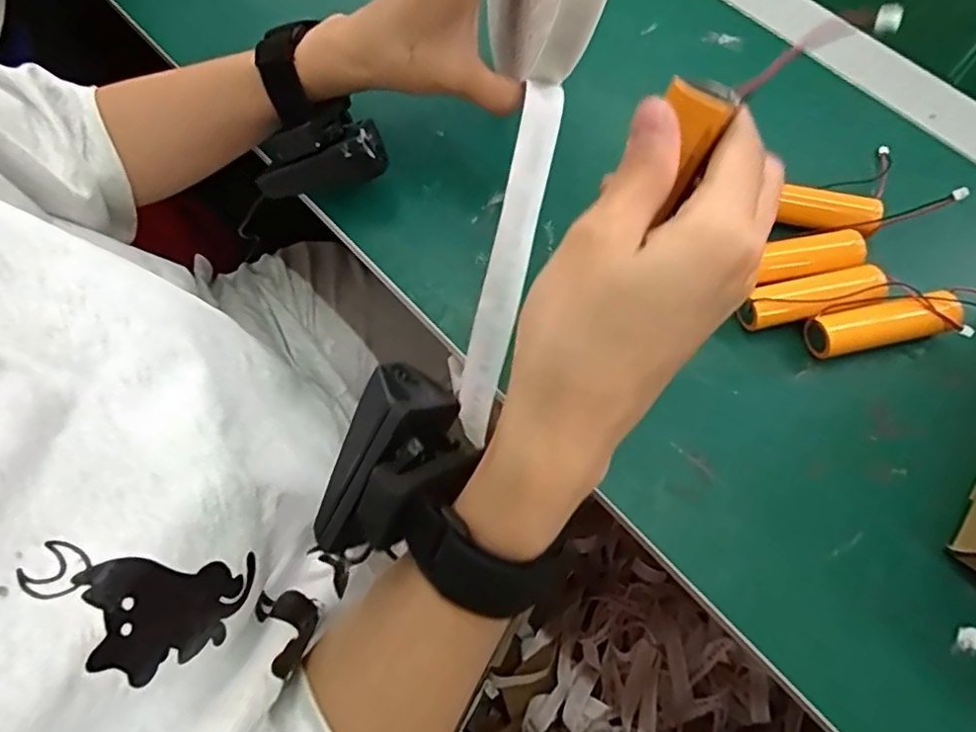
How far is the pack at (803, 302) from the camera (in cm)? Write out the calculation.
Edge pixels: (736, 315), (888, 280)
Physical size: about 8.3 cm
Size in pixels = sqrt((888 - 736)^2 + (315 - 280)^2) = 156 px
Focal length: about 590 px
Depth = focal length * physical size / size in pixels = 590 * 8.3 / 156 = 31.4 cm
